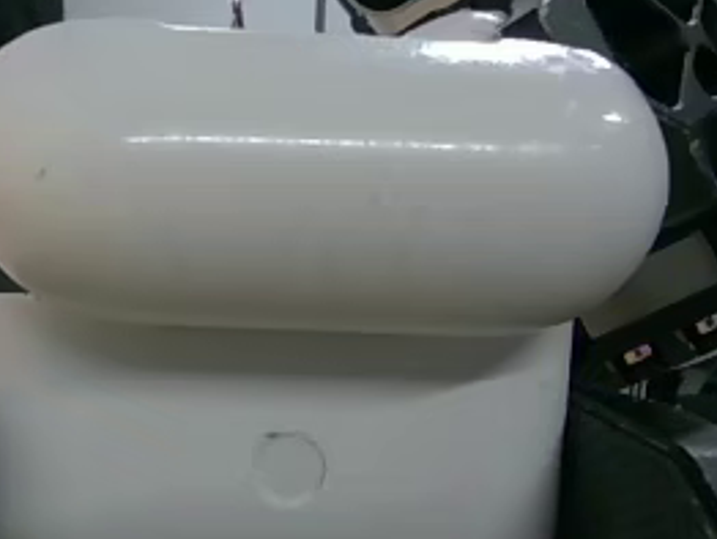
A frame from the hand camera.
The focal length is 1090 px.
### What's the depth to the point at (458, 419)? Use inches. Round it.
around 4 in

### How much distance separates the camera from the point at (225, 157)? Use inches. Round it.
around 3 in

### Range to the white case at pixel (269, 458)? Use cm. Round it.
around 9 cm

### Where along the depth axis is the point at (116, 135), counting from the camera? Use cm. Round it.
around 8 cm

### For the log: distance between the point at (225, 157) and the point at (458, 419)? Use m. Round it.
around 0.03 m

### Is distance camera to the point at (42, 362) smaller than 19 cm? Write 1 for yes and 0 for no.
1

